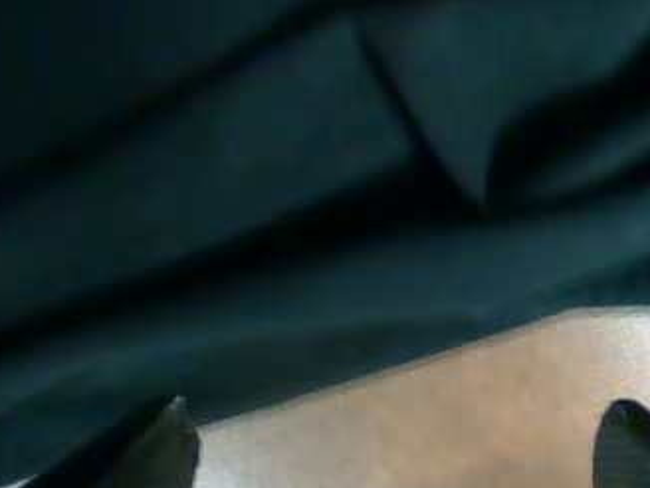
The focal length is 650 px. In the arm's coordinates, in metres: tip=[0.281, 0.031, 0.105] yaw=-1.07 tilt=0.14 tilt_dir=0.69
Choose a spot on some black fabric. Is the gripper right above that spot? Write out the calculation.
Black fabric: pixel (254, 110)
Spot straight below the gripper: (403, 215)
Error right in the picture ≈ -0.044 m
Error up in the picture ≈ 0.030 m
Picture right, in the arm's axes = (cos(yaw), sin(yaw)) = (cos(-1.07), sin(-1.07)) = (0.480, -0.877)
Picture up, in the arm's axes = (-sin(yaw), cos(yaw)) = (0.877, 0.480)
Move = error right · picture right + error up · picture up = -0.044 · (0.480, -0.877) + 0.030 · (0.877, 0.480) = (0.005, 0.053) m
Goal = tip + move = (0.281, 0.031) + (0.005, 0.053) = (0.286, 0.084) m
Distance to move = √(0.005² + 0.053²) = 0.053 m
Lined up (within 0.02 m)? 0.053 ≥ 0.02, so no
